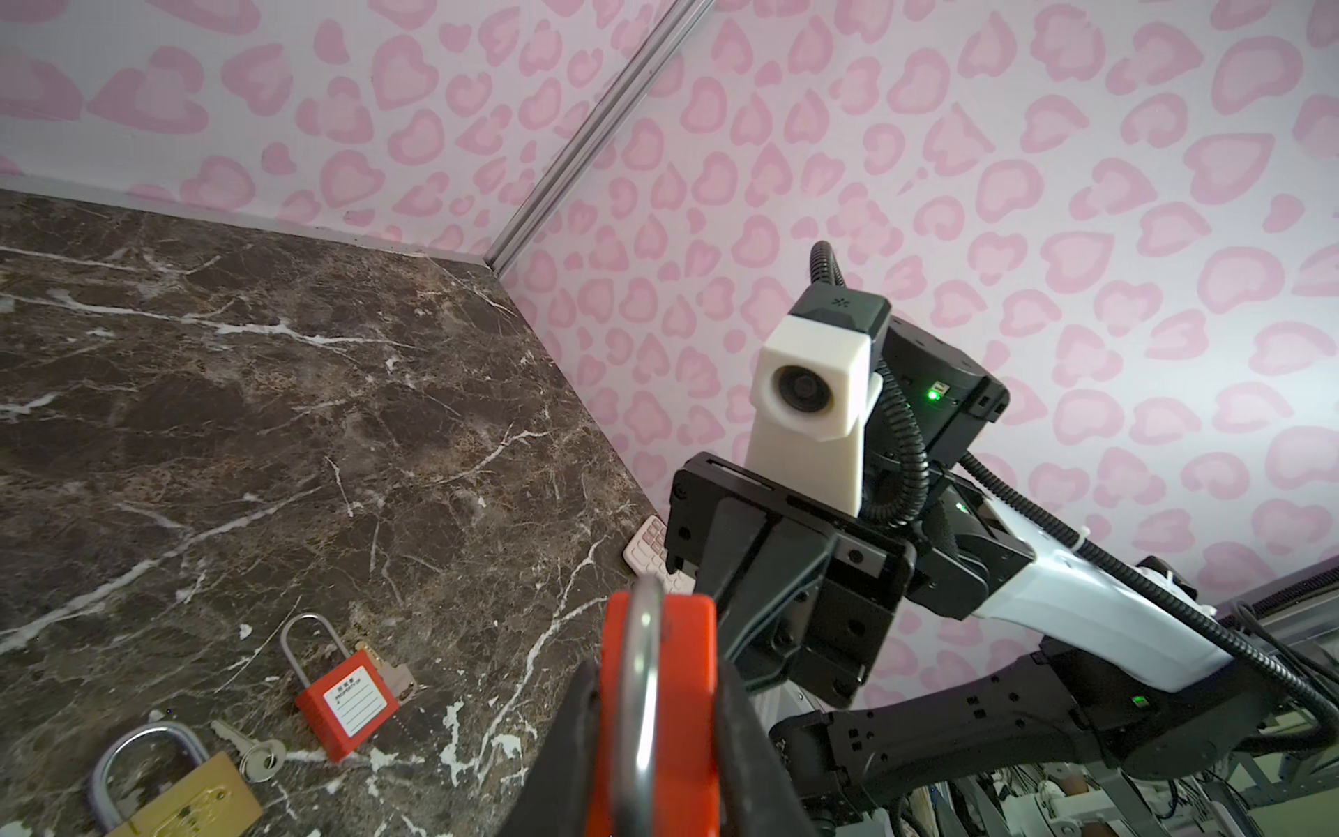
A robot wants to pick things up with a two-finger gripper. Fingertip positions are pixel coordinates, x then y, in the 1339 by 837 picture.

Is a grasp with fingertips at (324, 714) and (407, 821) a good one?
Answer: No

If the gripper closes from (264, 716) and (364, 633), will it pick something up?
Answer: Yes

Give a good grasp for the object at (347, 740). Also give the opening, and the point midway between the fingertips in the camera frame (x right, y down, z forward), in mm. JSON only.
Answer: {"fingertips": [[276, 716], [368, 649]], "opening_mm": 61, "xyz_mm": [-212, 161, 307]}

